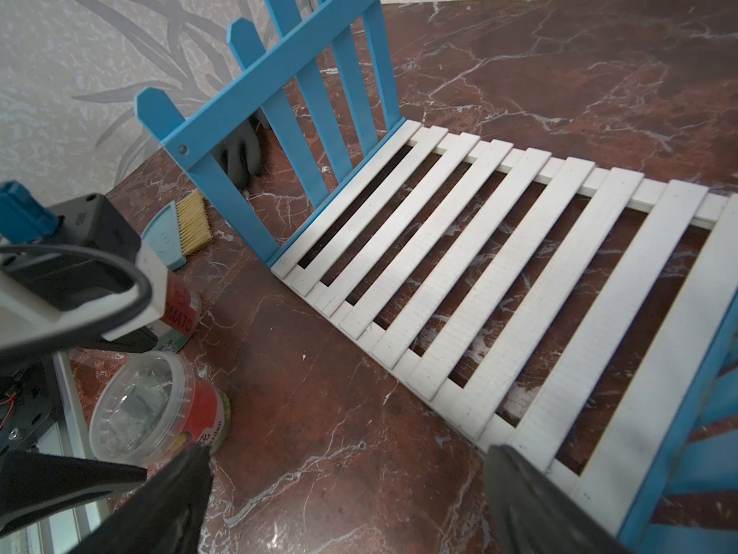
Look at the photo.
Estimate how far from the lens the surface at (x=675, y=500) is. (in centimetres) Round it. The camera is 15 centimetres from the surface at (x=675, y=500).
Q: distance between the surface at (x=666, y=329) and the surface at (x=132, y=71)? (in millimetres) approx 770 millimetres
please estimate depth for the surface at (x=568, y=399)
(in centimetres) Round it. About 17 centimetres.
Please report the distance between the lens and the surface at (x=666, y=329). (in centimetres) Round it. I'd estimate 18 centimetres.
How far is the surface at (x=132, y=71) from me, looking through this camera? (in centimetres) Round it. 52 centimetres, roughly.
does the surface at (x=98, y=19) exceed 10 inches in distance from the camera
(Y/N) Y
